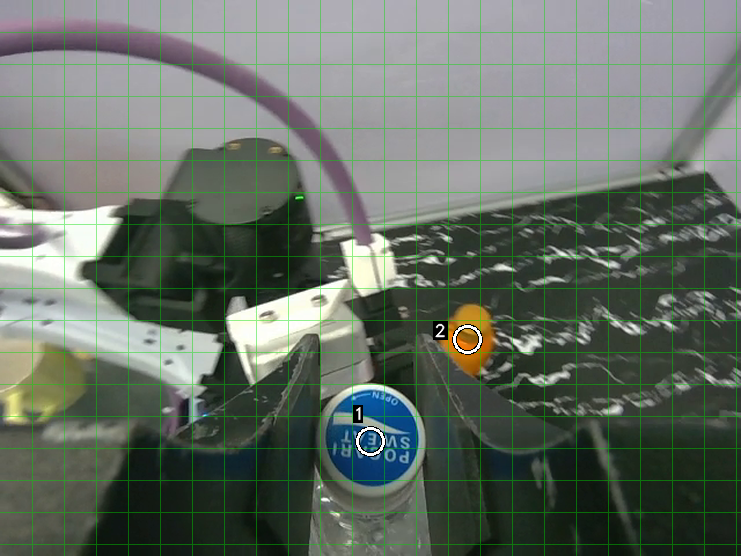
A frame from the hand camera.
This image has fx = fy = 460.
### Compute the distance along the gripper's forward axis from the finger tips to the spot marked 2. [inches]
Around 8.0 inches forward.

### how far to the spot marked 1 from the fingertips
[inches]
Roughly 1.7 inches.

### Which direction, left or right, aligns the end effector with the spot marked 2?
Right, no doubt.

